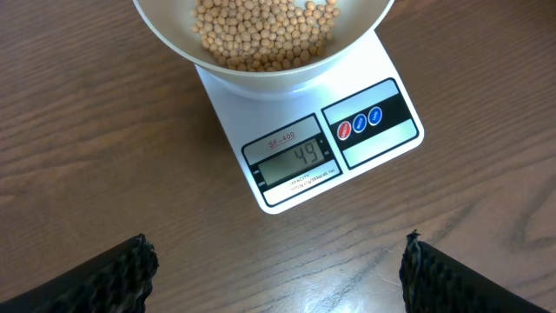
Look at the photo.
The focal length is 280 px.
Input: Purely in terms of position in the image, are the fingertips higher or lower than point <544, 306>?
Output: Higher
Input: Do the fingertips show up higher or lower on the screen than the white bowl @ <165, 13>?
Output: Lower
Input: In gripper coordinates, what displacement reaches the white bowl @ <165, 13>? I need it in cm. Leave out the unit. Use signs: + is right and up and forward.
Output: [-7.8, 7.6, 14.5]
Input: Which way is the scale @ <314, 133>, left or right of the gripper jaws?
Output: right
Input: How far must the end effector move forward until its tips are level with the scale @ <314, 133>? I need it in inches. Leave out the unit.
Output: 5.8
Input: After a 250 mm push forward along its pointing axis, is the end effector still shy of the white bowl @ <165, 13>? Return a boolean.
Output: False
